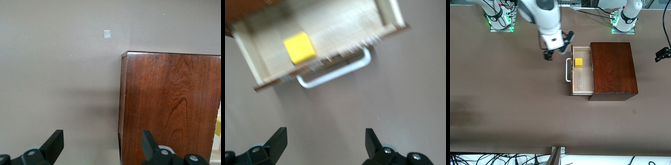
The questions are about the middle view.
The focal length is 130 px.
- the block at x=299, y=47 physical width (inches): 2.0
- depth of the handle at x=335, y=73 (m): 0.288
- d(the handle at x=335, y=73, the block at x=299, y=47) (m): 0.091
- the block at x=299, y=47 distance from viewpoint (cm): 26.5
